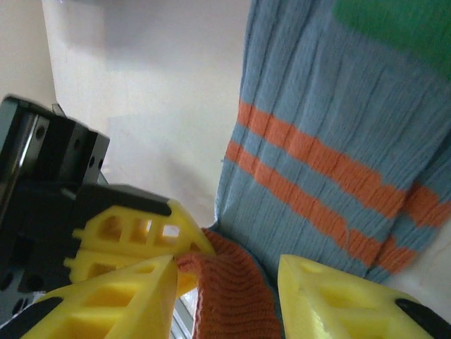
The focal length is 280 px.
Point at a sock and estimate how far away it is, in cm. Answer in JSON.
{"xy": [334, 179], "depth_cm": 9.8}
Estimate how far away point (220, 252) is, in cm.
13.8
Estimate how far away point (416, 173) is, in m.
0.078
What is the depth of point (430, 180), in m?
0.077
